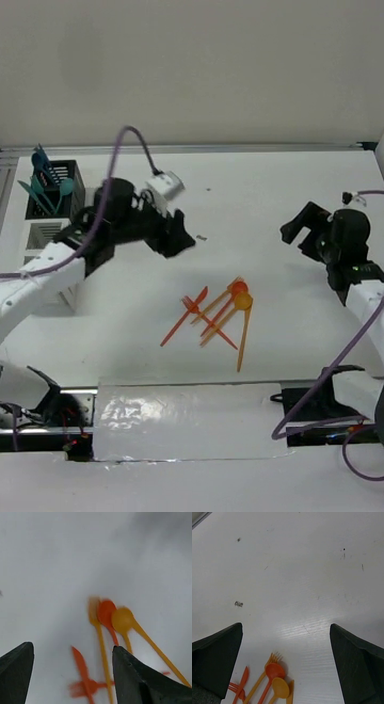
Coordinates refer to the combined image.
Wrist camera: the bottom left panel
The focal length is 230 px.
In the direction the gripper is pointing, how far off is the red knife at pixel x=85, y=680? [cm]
7 centimetres
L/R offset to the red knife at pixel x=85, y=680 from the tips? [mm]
right 13 millimetres
